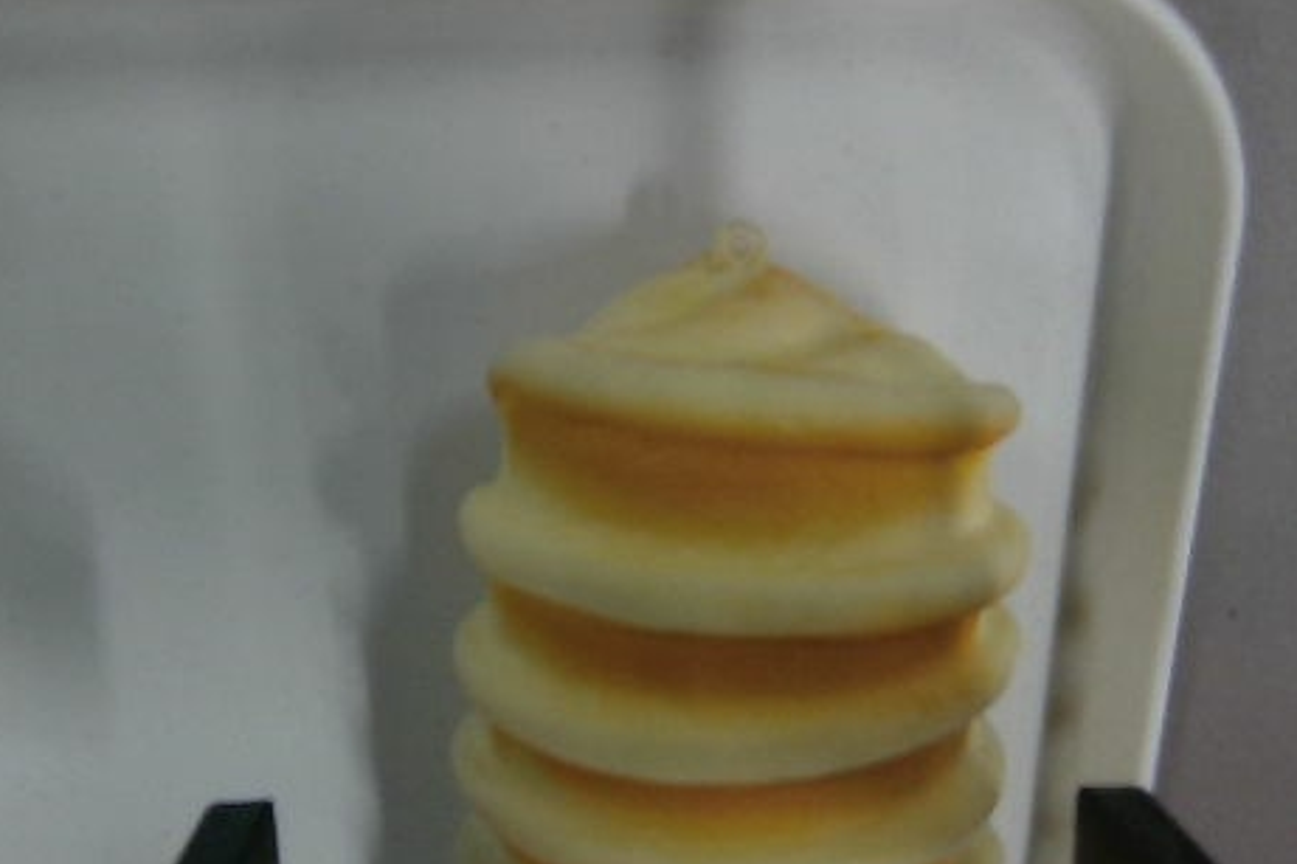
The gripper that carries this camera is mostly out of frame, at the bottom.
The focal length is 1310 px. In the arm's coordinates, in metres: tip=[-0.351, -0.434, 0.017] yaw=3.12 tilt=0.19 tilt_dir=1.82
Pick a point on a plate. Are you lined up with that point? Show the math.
Plate: at (99, 282)
Where the gripper would land: (667, 822)
Offset right in the picture ≈ -0.065 m
Offset up in the picture ≈ 0.066 m
Picture right, in the arm's axes = (cos(yaw), sin(yaw)) = (cos(3.12), sin(3.12)) = (-1.000, 0.022)
Picture up, in the arm's axes = (-sin(yaw), cos(yaw)) = (-0.022, -1.000)
Move = offset right × picture right + offset up × picture up = -0.065 × (-1.000, 0.022) + 0.066 × (-0.022, -1.000) = (0.064, -0.067) m
New position = tip + move = (-0.351, -0.434) + (0.064, -0.067) = (-0.287, -0.501) m
Length of the move = √(0.064² + (-0.067)²) = 0.093 m
Lined up (within 0.02 m)? 0.093 ≥ 0.02, so no
